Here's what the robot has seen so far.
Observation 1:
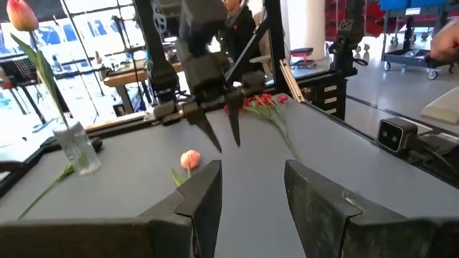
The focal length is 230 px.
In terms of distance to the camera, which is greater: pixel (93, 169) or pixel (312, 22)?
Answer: Pixel (312, 22) lies farther out.
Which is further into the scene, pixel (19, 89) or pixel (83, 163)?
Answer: Pixel (19, 89), it's more distant.
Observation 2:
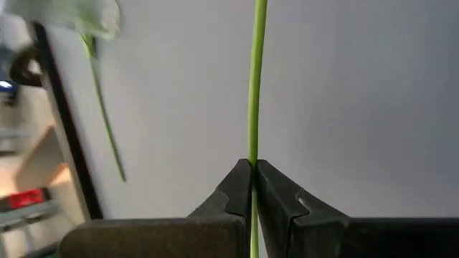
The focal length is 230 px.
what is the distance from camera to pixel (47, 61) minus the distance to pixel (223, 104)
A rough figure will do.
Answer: Around 174 mm deeper.
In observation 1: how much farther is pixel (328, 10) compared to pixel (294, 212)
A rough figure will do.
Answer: 3540 mm.
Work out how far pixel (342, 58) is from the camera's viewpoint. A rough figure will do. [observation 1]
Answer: Around 769 mm.
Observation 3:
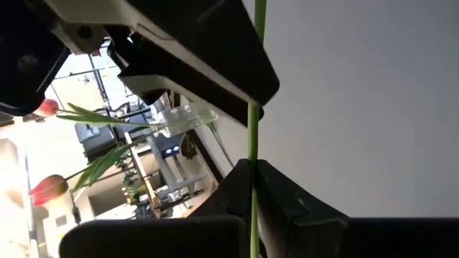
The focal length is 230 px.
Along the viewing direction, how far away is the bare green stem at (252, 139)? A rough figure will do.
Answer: 100 mm from the camera.
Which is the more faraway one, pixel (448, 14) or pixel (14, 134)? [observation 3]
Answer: Pixel (14, 134).
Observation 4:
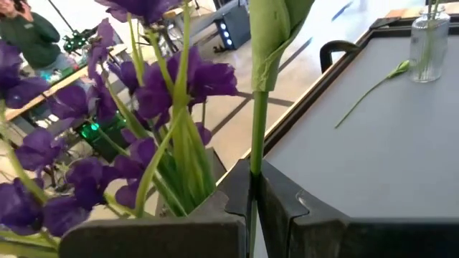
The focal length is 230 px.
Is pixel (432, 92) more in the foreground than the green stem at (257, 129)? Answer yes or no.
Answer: No.
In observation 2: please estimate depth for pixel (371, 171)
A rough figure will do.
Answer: Around 160 mm.
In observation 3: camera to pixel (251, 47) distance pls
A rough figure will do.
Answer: Roughly 78 mm.
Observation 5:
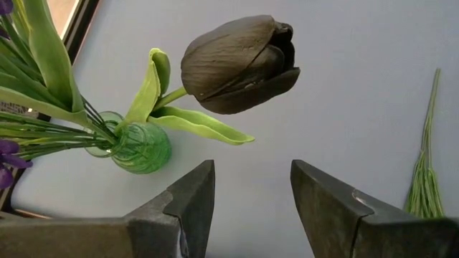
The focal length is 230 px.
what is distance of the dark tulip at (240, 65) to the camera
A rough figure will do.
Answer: The depth is 77 mm.
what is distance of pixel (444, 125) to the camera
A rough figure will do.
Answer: Around 350 mm.
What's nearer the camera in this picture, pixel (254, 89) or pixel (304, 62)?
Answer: The closer one is pixel (254, 89).
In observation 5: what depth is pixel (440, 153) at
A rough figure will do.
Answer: Looks like 339 mm.
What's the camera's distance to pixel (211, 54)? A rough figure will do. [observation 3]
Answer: Its depth is about 74 mm.
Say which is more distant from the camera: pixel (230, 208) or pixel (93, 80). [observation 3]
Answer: My answer is pixel (93, 80).
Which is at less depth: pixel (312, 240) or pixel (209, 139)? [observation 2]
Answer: Looks like pixel (312, 240).
